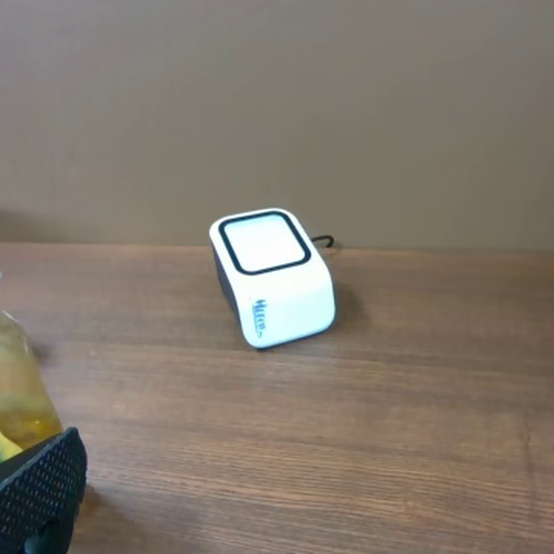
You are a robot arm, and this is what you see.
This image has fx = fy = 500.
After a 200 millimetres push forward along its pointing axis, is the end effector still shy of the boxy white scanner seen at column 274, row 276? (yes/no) yes
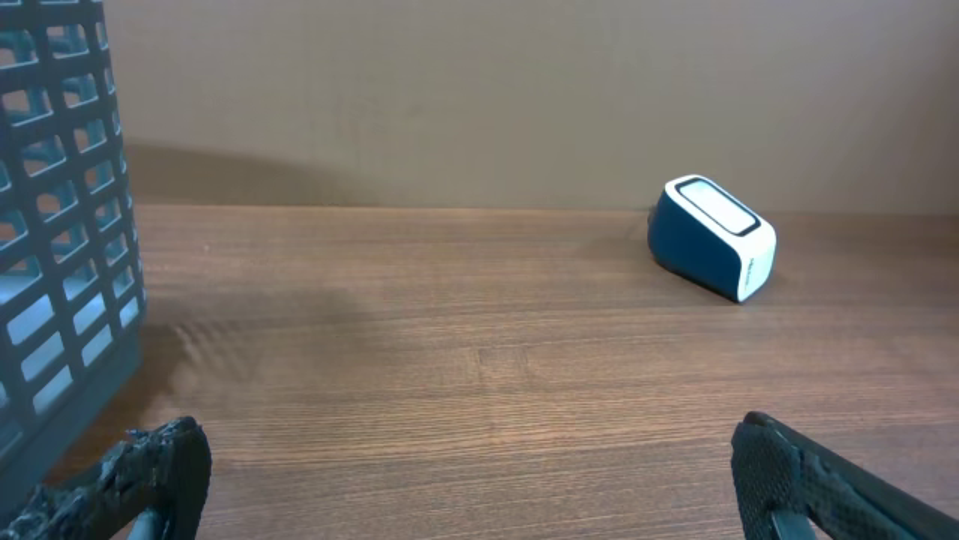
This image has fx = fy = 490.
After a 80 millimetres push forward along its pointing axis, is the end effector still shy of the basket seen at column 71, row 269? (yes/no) yes
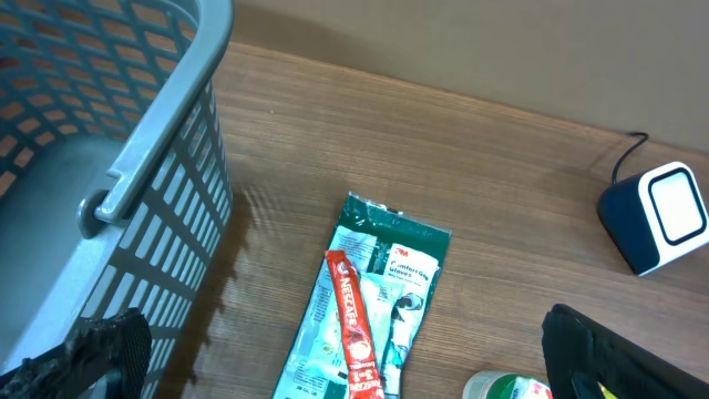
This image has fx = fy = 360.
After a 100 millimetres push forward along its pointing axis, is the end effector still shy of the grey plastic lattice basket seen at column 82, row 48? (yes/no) yes
